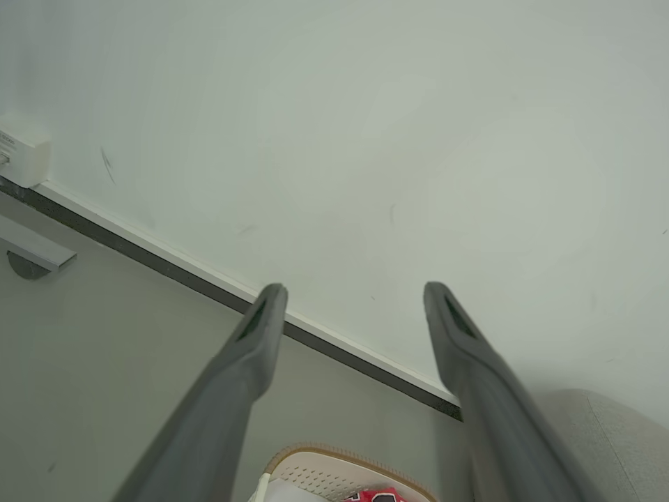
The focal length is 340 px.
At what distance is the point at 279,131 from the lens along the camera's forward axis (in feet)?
1.818

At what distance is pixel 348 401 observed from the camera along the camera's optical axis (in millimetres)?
712

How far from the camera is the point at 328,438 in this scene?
624mm

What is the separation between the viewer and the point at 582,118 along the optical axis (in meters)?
0.483

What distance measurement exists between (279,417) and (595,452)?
521 mm

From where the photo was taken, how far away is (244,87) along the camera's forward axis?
1.737ft

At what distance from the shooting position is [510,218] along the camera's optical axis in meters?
0.570

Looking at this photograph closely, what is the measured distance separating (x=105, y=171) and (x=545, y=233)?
0.790 m

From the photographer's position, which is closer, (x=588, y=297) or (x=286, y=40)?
(x=286, y=40)

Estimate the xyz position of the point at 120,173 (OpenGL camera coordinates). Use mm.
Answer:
(-386, 140, -628)

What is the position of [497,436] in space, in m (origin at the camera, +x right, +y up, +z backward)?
(0.030, -0.034, -0.059)

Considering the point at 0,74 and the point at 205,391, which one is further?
the point at 0,74

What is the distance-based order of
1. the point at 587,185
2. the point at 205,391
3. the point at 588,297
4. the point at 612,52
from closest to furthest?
the point at 205,391 → the point at 612,52 → the point at 587,185 → the point at 588,297

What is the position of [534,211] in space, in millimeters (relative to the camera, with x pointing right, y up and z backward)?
(335, 66, -558)

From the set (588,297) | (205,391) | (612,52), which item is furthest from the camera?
(588,297)

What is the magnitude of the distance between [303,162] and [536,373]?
68.1 centimetres

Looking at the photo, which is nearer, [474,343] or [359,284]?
[474,343]

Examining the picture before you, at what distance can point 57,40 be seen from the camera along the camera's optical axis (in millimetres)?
529

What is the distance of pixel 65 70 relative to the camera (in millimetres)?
551

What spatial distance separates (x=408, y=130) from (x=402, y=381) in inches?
22.30

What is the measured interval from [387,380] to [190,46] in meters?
0.751

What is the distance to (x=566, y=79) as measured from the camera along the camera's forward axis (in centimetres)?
46.3

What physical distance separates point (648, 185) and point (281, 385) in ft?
2.372
